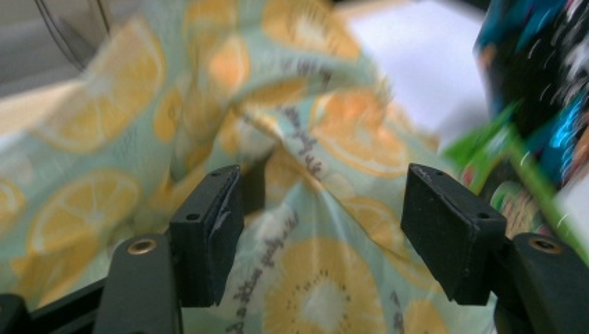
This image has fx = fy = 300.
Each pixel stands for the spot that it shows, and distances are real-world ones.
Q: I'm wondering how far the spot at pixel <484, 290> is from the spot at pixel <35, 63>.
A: About 157.5 centimetres.
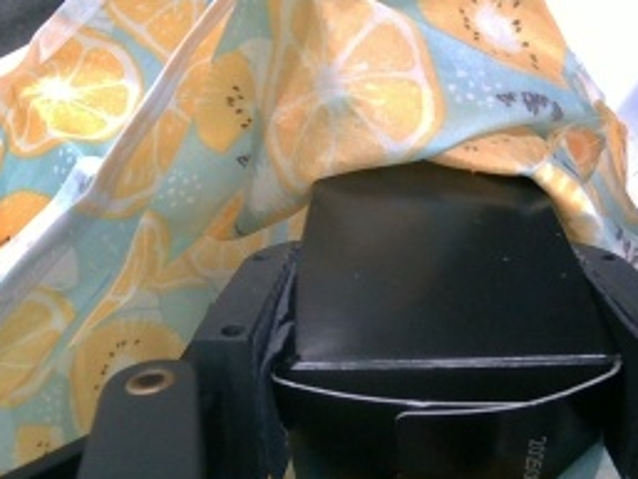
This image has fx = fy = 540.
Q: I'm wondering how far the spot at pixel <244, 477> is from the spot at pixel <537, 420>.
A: About 4.2 centimetres.
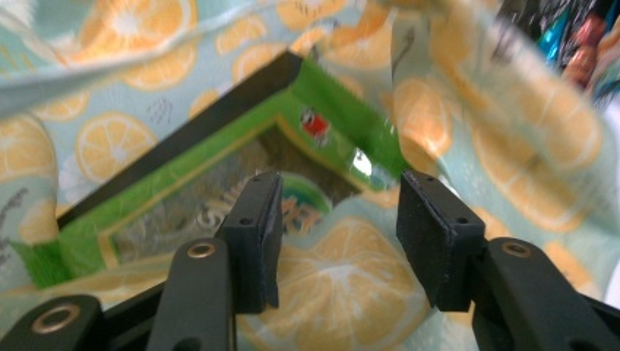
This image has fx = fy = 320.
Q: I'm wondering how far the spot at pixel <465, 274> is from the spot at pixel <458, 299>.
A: About 0.7 centimetres.
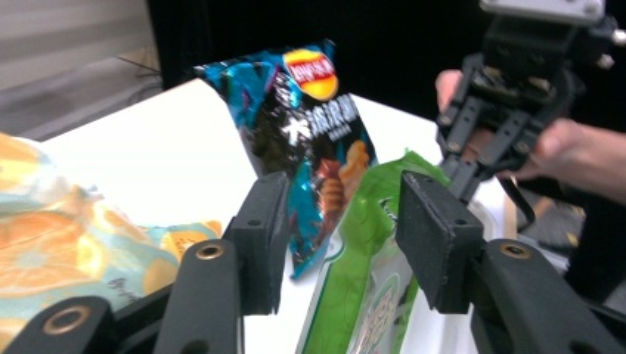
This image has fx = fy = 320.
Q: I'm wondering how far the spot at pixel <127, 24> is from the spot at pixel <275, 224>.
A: About 190.8 centimetres.
